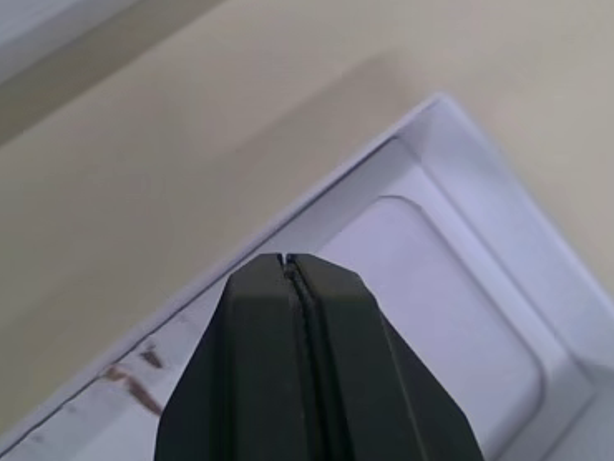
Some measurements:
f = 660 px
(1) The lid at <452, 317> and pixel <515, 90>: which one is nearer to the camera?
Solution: Depth-wise, of the lid at <452, 317> and pixel <515, 90>, the nearer is the lid at <452, 317>.
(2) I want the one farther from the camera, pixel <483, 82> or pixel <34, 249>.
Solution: Between pixel <483, 82> and pixel <34, 249>, the object deeper in the scene is pixel <483, 82>.
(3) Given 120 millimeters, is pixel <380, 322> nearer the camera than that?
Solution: yes
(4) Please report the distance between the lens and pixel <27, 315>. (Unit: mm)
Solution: Looking through the camera, pixel <27, 315> is about 137 millimeters away.
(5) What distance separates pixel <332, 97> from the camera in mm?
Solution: As far as I can tell, pixel <332, 97> is 183 millimeters from the camera.
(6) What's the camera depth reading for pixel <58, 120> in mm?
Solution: The camera sees pixel <58, 120> at a depth of 150 millimeters.
